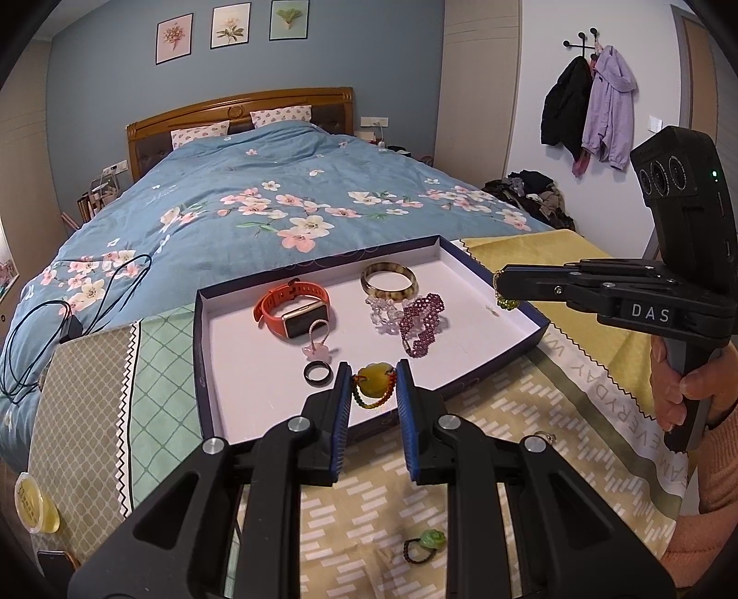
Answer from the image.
far object the spot at column 224, row 366 vs the spot at column 290, row 274 = the spot at column 290, row 274
camera range to the spot at column 276, row 186 = 80.9cm
camera depth of the spot at column 506, row 194 = 154.8cm
spatial distance the spot at column 506, row 194 to the spot at column 224, row 366 = 178.4cm
